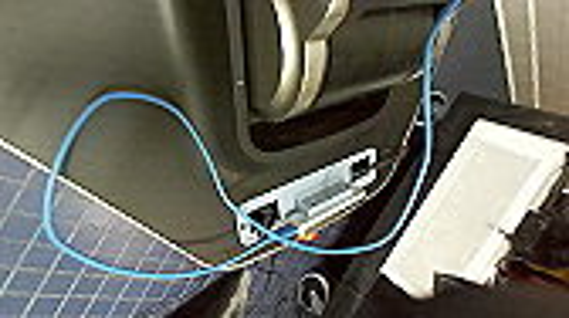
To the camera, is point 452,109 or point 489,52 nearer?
point 452,109

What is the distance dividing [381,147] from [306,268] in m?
0.774

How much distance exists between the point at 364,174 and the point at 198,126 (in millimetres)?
243

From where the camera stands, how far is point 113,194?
235 mm

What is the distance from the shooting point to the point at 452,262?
0.799m

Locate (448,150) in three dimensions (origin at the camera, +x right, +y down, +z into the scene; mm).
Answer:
(494, -48, 891)

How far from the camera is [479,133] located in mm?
856

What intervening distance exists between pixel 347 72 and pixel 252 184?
0.488ft

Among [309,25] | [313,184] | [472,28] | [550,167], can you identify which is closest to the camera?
[309,25]

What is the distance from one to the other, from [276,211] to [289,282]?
798mm

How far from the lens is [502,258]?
0.893m

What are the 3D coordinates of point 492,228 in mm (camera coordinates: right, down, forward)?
(539, 157, 768)

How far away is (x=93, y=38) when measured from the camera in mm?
201

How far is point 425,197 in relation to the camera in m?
0.890

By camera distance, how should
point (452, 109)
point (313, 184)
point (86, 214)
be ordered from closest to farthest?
point (313, 184)
point (86, 214)
point (452, 109)

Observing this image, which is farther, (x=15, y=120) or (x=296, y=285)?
(x=296, y=285)

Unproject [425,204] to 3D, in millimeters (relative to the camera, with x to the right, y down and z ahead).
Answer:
(422, 111, 887)

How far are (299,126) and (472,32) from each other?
43.42 inches

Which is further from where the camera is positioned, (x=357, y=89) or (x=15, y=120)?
(x=357, y=89)

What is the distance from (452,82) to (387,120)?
3.077 ft

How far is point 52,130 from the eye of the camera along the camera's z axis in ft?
0.661

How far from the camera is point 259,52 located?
217mm

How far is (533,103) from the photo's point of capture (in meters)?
1.551
